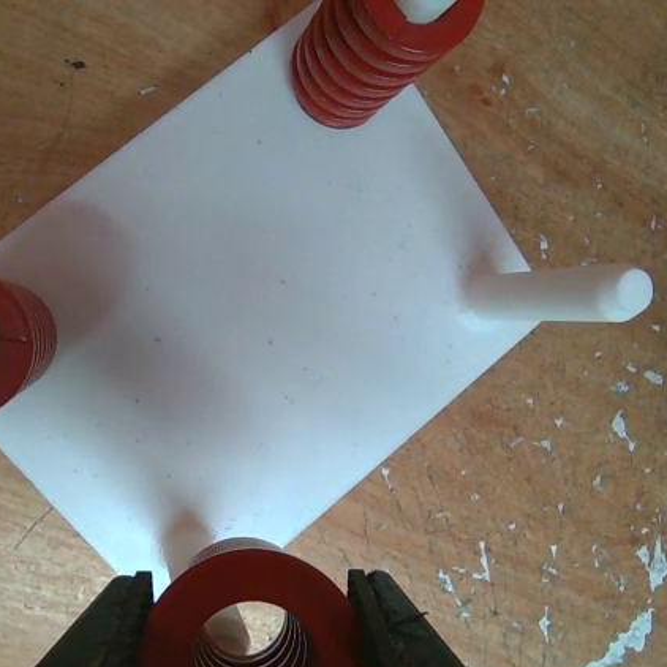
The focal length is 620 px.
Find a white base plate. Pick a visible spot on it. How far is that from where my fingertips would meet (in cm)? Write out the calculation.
Where the fingertips would meet: pixel (252, 603), depth ≈ 9.5 cm
White base plate: pixel (248, 277), depth ≈ 18.0 cm
Forward = object depth - fingertip depth = 18.0 - 9.5 = 8.5 cm
Right of the fingertips ≈ 0.0 cm
Down from the fingertips ≈ -6.5 cm
Distance = √(forward² + right² + down²) = √(8.5² + 0.0² + (-6.5)²) = 10.7 cm
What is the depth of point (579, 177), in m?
0.21
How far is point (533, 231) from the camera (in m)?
0.21
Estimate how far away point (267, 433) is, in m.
0.19
